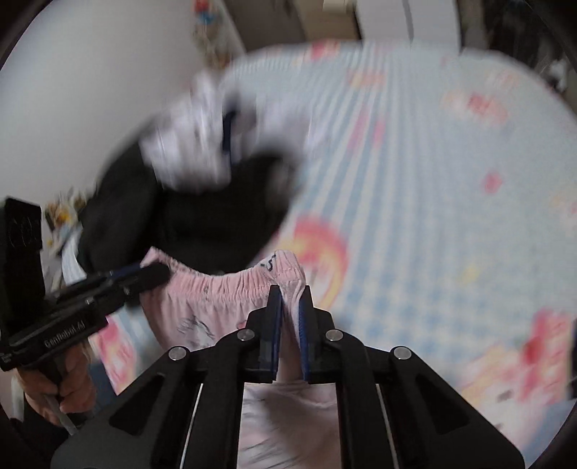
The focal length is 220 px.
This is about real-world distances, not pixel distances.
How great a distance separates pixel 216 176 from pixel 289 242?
121 mm

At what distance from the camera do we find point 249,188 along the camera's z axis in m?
0.287

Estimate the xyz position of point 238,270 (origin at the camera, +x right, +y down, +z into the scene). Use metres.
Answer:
(-0.059, 0.043, 0.269)

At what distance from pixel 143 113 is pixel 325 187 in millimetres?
2014

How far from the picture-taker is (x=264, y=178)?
0.308 metres

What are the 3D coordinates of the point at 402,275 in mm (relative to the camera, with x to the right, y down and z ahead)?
(120, 41, 203)

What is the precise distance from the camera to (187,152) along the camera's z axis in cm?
24.6

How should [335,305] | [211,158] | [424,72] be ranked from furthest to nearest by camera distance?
[424,72] > [211,158] > [335,305]

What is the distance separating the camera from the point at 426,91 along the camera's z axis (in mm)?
401

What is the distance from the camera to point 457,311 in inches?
6.37

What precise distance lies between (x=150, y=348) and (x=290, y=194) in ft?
0.950

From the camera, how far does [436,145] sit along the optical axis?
0.303 m

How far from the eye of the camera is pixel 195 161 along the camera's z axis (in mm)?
249

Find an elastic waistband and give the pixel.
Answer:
(231,284)

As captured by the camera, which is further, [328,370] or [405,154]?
[405,154]

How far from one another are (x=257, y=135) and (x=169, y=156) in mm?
136

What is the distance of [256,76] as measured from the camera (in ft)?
2.440

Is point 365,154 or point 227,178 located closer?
point 227,178
